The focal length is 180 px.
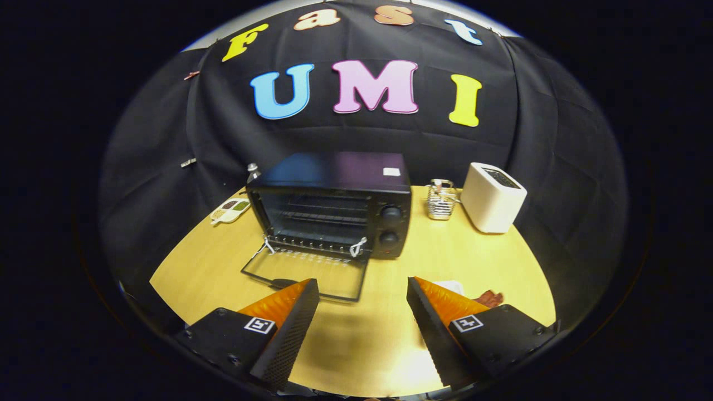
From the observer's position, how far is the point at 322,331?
239 millimetres

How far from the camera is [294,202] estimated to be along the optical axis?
483 millimetres

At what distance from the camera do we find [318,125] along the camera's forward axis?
69.4 cm

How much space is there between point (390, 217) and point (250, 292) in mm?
344

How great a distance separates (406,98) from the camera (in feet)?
1.98

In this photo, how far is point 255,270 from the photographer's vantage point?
34.5cm

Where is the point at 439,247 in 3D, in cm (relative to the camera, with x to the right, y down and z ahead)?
(18.9, 10.9, 40.6)

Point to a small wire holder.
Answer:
[441,201]

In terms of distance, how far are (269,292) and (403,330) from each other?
0.27 meters

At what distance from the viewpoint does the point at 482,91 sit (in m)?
0.53

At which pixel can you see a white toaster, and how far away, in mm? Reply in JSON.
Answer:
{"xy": [493, 197], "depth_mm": 373}

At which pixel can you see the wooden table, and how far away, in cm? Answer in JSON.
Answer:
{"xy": [423, 262], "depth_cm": 37.1}

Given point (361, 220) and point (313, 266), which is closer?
point (313, 266)

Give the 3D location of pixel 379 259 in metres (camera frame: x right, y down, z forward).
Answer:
(0.038, 0.130, 0.384)

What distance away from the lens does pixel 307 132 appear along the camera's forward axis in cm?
71.1

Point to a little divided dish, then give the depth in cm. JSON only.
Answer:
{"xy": [229, 210], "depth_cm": 54.6}

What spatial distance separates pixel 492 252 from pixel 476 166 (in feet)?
0.98

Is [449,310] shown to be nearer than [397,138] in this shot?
Yes

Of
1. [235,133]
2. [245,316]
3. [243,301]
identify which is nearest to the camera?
[245,316]

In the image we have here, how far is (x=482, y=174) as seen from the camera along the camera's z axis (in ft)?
1.38

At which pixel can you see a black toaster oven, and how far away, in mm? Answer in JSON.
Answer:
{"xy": [333, 203], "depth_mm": 478}

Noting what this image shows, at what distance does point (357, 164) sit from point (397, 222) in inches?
6.88
